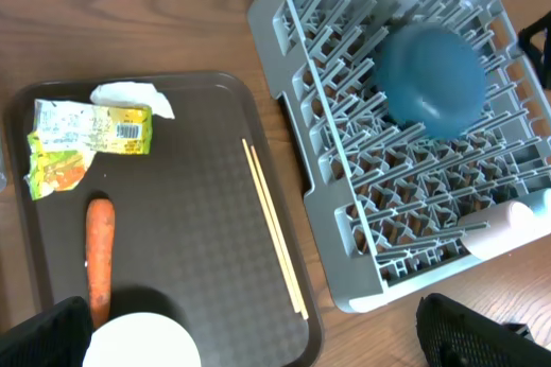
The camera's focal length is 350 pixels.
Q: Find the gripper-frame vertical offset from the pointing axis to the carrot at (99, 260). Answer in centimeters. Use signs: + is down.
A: 15.2
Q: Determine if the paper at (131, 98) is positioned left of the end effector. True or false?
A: True
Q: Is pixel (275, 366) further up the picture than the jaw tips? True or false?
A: False
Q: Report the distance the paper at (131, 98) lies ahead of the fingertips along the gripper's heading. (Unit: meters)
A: 0.351
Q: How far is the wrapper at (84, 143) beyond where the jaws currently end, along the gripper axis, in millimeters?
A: 292
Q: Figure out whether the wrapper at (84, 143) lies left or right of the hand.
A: left
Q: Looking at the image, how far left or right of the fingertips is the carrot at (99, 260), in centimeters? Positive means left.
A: 16.3
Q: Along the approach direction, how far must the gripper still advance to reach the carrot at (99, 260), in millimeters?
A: 220
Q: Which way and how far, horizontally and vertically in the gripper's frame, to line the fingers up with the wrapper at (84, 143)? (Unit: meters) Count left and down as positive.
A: 0.188, 0.047
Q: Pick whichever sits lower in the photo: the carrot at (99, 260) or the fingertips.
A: The fingertips
